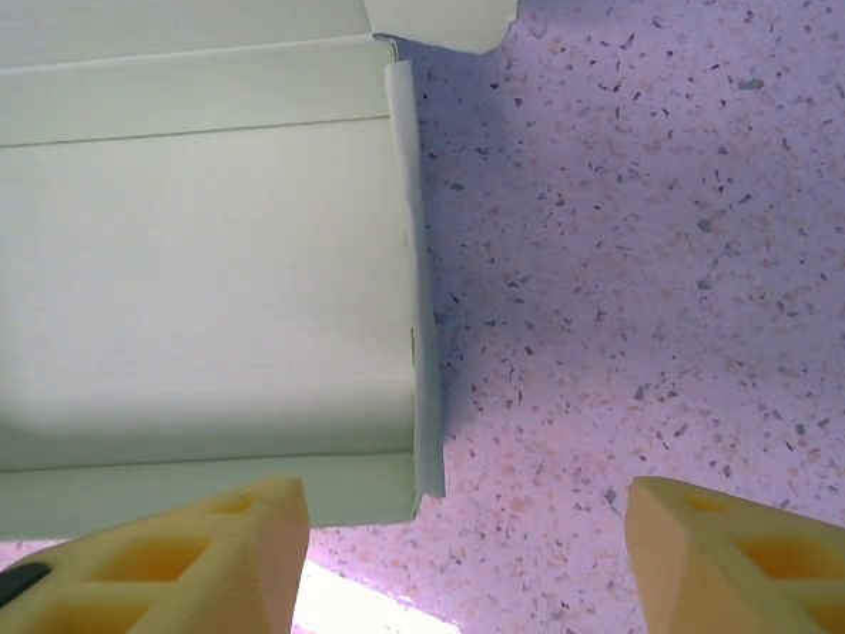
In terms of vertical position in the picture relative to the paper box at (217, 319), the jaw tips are further down.
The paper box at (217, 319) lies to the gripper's left.
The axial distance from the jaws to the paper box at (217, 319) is 7.8 cm.
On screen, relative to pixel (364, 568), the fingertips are higher.
